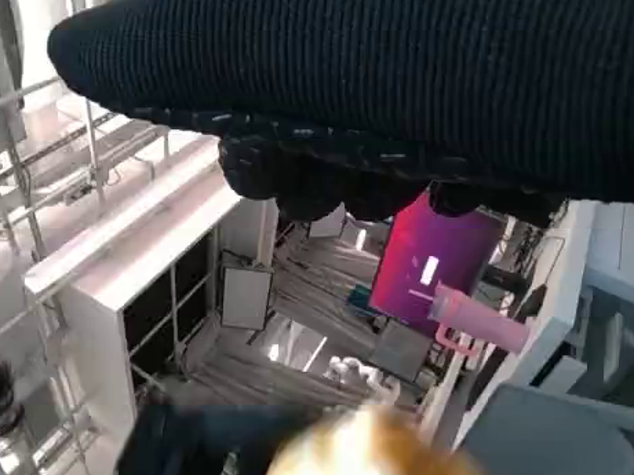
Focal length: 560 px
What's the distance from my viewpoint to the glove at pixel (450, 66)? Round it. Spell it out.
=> Six centimetres
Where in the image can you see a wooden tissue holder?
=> Not in the image
